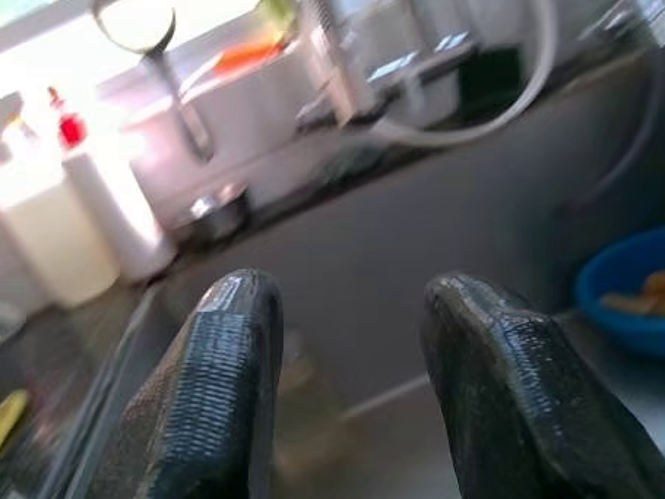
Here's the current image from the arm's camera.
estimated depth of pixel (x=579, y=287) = 22.0 in
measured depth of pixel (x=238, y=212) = 21.7 in
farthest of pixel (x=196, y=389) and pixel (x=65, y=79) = pixel (x=65, y=79)
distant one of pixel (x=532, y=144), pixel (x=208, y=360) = pixel (x=532, y=144)
